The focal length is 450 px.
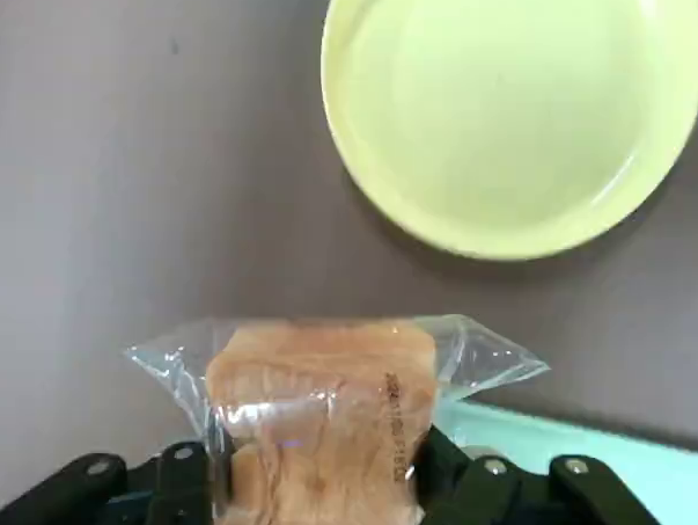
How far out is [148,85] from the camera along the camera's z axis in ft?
0.79

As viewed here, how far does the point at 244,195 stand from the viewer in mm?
244

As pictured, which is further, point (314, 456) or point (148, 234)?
point (148, 234)

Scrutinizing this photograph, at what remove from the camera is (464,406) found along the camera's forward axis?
0.25 metres

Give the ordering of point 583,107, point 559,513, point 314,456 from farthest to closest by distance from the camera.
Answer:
point 583,107 → point 314,456 → point 559,513

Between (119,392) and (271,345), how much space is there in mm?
177

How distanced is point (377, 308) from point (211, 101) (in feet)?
0.47

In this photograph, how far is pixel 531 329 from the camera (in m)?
0.25

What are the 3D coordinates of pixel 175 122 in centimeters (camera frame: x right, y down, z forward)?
(-9.3, -7.5, 24.1)

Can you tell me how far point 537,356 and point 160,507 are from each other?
21.9cm

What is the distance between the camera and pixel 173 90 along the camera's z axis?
0.24m

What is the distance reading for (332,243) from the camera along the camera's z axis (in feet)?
0.81

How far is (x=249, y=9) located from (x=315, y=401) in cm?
21.1

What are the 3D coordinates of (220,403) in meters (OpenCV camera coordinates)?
(-0.034, 0.037, 0.118)

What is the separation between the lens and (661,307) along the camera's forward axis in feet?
0.80

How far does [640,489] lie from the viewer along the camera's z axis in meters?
0.25

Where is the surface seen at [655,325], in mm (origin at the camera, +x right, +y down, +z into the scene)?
(170, 35, 245)

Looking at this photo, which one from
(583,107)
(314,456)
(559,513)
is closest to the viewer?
(559,513)

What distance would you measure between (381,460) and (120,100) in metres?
0.23

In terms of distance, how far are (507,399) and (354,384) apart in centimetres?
16.9

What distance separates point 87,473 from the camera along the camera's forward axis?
0.10m

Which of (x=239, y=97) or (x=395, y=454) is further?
(x=239, y=97)

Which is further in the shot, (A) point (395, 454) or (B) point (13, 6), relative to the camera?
(B) point (13, 6)
